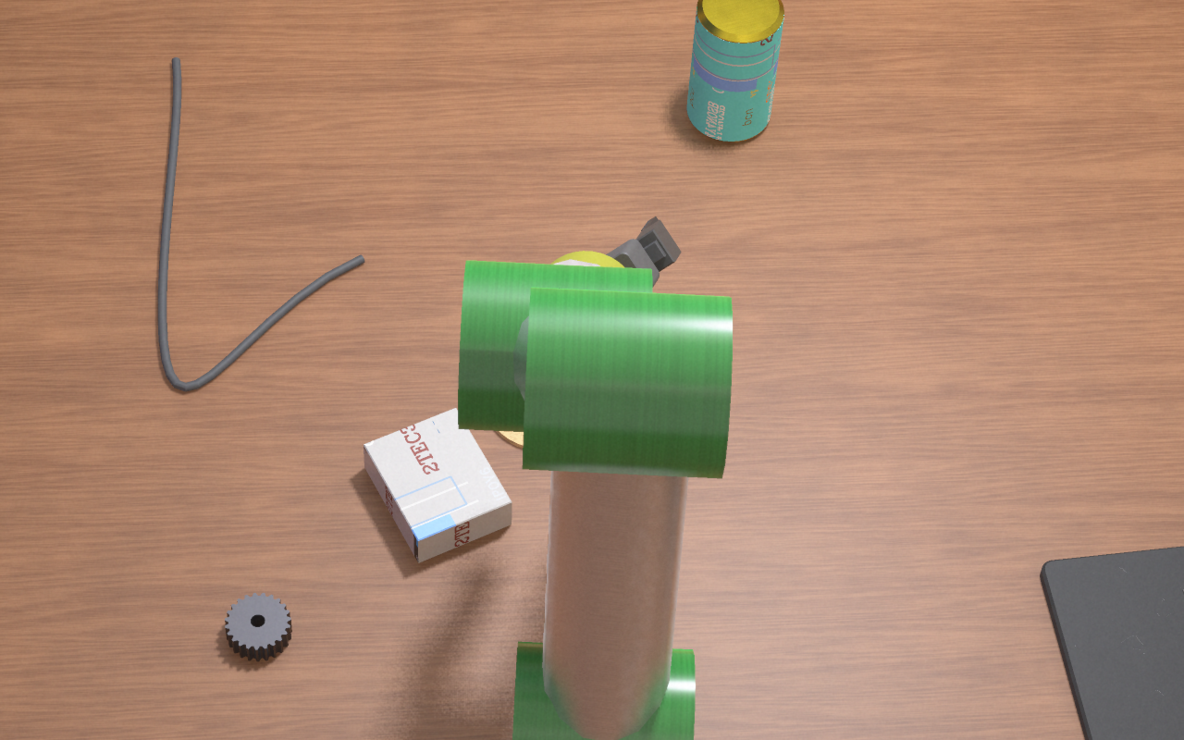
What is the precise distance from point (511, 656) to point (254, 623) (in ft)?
0.577

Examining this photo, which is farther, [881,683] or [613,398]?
[881,683]

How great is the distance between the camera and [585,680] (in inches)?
61.54

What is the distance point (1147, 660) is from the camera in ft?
6.191

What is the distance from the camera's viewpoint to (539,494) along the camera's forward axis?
1.962 meters

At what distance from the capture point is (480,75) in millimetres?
2191

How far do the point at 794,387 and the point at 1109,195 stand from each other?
315 mm

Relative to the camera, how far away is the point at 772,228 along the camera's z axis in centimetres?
211.2

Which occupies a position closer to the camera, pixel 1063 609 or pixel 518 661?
pixel 518 661

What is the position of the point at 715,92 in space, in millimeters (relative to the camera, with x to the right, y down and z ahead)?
(94, -211, 2114)

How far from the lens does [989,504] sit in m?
1.971

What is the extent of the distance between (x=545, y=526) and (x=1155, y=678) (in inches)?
17.01

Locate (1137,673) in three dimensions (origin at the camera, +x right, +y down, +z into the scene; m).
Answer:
(0.370, 0.206, 1.881)

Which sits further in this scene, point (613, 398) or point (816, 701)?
point (816, 701)

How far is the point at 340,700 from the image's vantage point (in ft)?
6.100

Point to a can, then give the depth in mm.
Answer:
[733,67], 2085 mm

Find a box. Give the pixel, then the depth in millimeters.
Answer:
(437,485), 1927 millimeters

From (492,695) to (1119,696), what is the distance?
0.423m

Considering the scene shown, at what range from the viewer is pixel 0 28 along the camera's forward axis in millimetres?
2201
